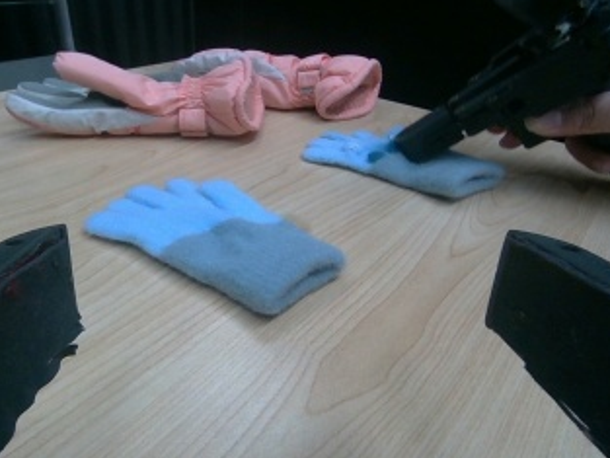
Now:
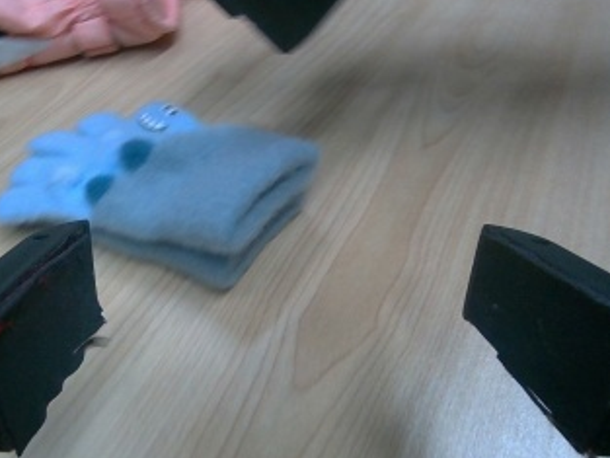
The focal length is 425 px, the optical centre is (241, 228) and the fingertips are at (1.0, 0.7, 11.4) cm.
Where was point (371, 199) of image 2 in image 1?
[398, 285]
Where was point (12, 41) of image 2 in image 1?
[129, 112]
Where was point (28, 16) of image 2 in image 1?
[147, 97]
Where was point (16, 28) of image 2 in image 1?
[136, 103]
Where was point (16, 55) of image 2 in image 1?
[128, 122]
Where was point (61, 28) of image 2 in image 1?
[169, 110]
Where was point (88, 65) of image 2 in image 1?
[181, 142]
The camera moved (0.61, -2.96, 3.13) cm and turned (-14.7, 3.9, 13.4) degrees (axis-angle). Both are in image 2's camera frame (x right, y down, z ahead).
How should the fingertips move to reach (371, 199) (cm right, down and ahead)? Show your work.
Match in image 1: (398, 285)
Lens distortion: small
With the camera's turn undone = (398, 285) rotated by (14.7, -3.9, -13.4) degrees = (363, 142)
Shift in y = 142 - 199 = -57 px
Pixels from centre = 142 - 228 = -86 px
Depth = (focal length × move down - pixels from centre × move ahead) / shift = (425 × (-2.96) - (-86) × 3.13) / (-57) = (-1258 - (-269.18)) / (-57) = -988.82 / (-57) = 17.3 cm
Right of the camera = (x - centre x) × depth / focal length = (371 - 241) × 17.3 / 425 = 5.3 cm
Down from the camera = (y - centre y) × depth / focal length = (199 - 228) × 17.3 / 425 = -1.2 cm
From the fingertips = (right, down, depth) - fingertips = (5.3, -1.2, 17.3) - (1.0, 0.7, 11.4) = (4.3, -1.9, 5.9) cm
Would the fingertips close on that exact spot? no
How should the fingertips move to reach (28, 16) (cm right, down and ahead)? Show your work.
Match in image 1: (147, 97)
Lens distortion: small, but there's too little parallax to triangulate reliably
Depth by eye ≈ 26.3 cm
Right of the camera ≈ -13.4 cm
Down from the camera ≈ -13.3 cm
From the fingertips = (right, down, depth) - fingertips = (-13.4, -13.3, 26.3) - (1.0, 0.7, 11.4) = (-14.4, -14.0, 14.9) cm
Would the fingertips close on that exact spot? no
